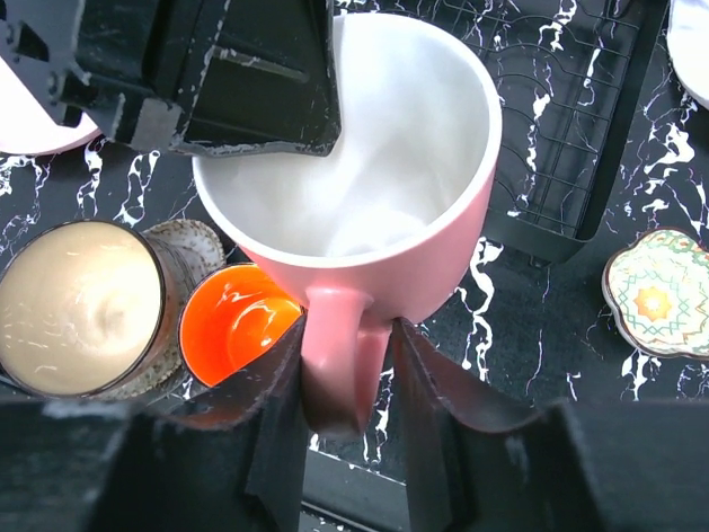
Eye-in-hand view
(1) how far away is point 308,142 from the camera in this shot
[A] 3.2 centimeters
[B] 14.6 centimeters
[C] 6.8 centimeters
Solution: B
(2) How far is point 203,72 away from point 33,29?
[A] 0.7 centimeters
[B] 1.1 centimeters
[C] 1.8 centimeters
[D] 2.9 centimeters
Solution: D
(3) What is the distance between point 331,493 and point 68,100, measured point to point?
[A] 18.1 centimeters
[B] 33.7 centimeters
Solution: B
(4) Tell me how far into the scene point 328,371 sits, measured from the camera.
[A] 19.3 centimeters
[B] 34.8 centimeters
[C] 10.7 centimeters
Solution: C
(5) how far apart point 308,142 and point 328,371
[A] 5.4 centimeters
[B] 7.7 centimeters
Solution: B
